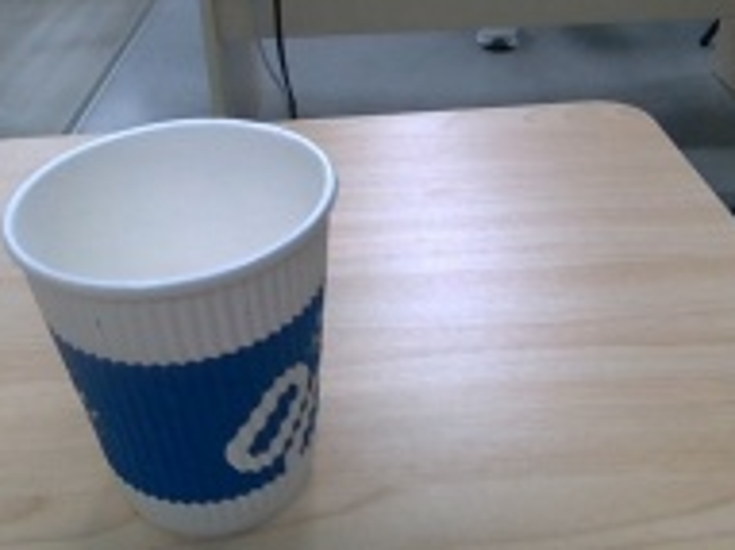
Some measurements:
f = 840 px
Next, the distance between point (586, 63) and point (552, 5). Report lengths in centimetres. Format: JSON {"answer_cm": 75.2}
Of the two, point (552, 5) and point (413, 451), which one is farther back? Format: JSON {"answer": "point (552, 5)"}
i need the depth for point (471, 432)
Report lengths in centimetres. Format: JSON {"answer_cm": 25.7}
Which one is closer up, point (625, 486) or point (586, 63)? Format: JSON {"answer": "point (625, 486)"}
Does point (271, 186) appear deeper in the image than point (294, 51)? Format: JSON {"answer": false}
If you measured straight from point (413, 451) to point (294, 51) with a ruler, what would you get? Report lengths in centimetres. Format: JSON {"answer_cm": 219.2}
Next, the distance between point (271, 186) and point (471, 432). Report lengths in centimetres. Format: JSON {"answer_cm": 9.6}
